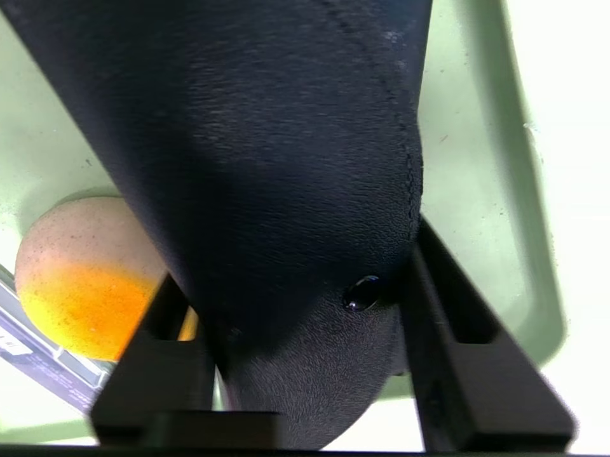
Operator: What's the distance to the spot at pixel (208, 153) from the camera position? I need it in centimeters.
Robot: 6.2 centimeters
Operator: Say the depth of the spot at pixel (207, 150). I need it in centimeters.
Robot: 6.2 centimeters
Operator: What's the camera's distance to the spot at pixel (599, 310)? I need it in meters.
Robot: 0.153 meters
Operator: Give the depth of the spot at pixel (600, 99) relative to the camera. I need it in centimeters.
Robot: 10.5 centimeters
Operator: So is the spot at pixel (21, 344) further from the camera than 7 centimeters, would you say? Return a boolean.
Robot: true
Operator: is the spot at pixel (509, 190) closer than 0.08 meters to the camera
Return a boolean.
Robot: false
